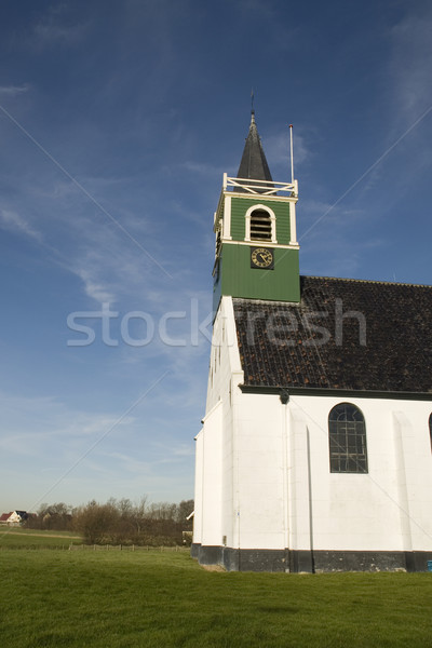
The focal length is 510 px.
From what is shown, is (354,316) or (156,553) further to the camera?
(156,553)

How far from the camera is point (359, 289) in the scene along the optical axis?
2686 cm

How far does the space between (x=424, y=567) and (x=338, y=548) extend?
3278mm

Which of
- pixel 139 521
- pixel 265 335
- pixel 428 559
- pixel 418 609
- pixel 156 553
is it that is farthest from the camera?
pixel 139 521

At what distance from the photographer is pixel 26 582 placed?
1341 cm

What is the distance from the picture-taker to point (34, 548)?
39750mm

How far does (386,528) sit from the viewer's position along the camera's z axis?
19234 millimetres

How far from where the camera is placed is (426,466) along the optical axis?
20.0 metres

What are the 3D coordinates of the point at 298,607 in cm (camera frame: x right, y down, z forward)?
(175, 601, 1072)

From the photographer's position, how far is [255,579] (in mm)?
15547

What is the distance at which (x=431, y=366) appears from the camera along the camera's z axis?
73.8 feet

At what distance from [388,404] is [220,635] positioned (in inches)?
581

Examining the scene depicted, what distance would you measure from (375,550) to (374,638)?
11774mm

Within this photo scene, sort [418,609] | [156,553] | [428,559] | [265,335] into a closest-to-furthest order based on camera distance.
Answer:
[418,609]
[428,559]
[265,335]
[156,553]

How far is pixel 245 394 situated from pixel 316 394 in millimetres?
2924

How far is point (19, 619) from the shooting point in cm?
919

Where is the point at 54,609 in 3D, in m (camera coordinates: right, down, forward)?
(-3.23, 5.71, 10.11)

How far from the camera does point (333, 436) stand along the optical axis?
20250 millimetres

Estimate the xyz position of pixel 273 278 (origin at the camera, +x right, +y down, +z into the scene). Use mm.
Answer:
(2973, -2362, 26000)

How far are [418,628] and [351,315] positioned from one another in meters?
17.3

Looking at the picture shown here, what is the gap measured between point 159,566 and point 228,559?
2686 millimetres

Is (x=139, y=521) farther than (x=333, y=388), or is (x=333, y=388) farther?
(x=139, y=521)

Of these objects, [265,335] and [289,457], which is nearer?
[289,457]
